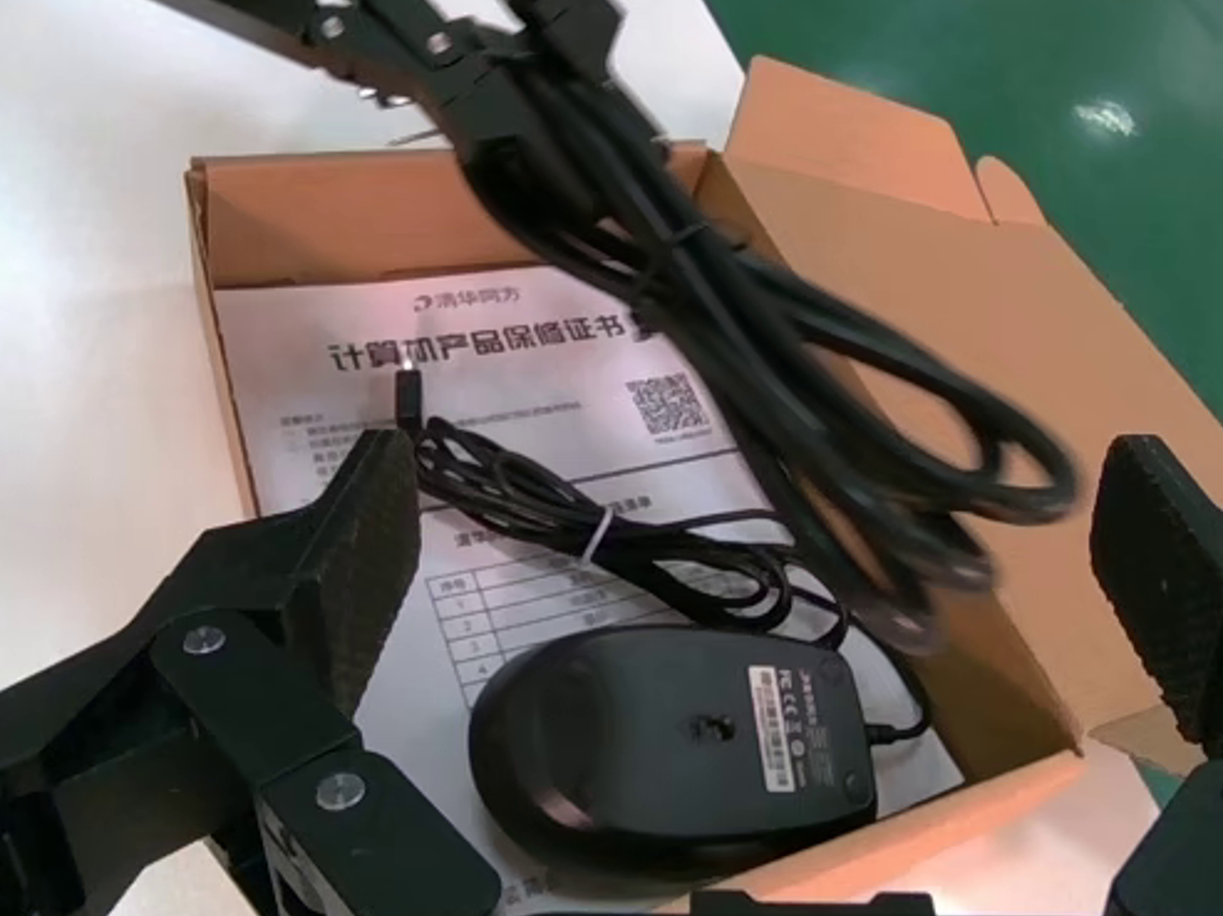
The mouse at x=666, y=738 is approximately 5.7 cm in width.
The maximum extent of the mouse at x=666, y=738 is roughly 9.5 cm.
